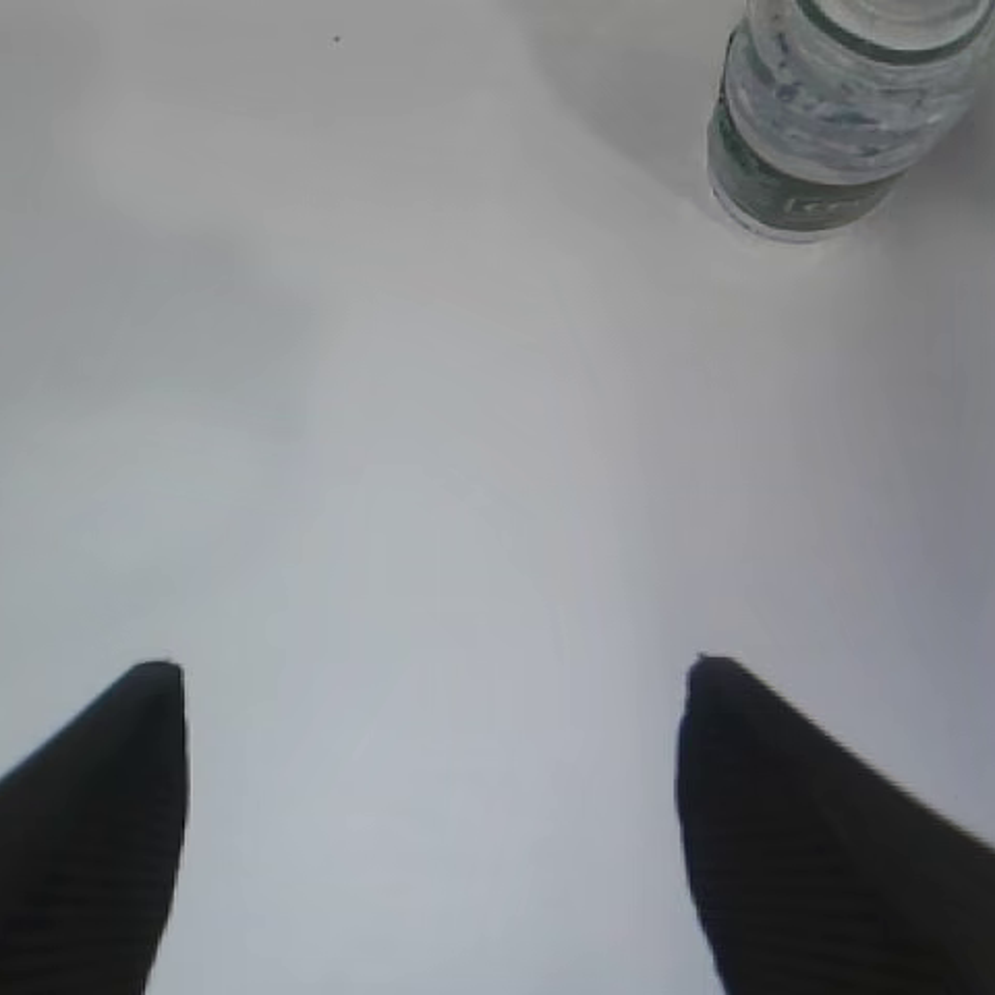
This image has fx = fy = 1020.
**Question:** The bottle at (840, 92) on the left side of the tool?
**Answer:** no

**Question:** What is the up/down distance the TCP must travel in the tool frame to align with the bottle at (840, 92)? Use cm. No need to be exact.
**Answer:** up by 7

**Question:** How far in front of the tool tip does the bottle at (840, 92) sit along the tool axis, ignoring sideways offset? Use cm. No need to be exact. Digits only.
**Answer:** 14

